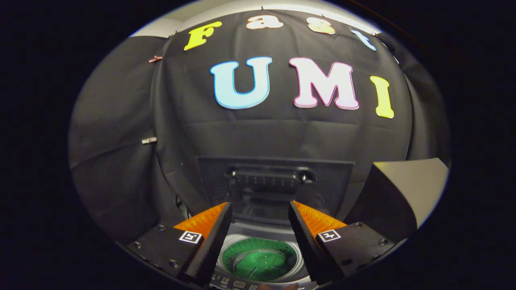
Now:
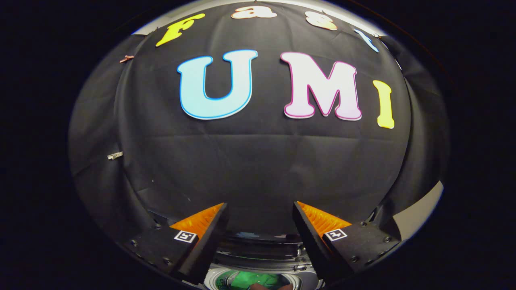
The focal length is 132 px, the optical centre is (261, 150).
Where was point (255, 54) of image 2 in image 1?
[270, 60]
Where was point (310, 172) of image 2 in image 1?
[317, 151]
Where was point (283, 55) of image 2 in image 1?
[291, 61]
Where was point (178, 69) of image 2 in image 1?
[211, 71]
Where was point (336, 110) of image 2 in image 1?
[335, 101]
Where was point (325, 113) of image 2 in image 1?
[326, 104]
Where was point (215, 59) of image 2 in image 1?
[240, 64]
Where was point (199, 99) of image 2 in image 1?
[230, 94]
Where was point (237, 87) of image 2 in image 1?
[258, 85]
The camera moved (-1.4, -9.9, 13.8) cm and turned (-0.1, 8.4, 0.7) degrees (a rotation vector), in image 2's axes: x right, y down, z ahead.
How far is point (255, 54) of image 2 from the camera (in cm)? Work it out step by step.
In image 1: (270, 60)
Lens distortion: too large to triangulate
Depth ≈ 35.9 cm
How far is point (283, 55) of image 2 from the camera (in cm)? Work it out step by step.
In image 1: (291, 61)
Lens distortion: too large to triangulate
Depth ≈ 36.2 cm
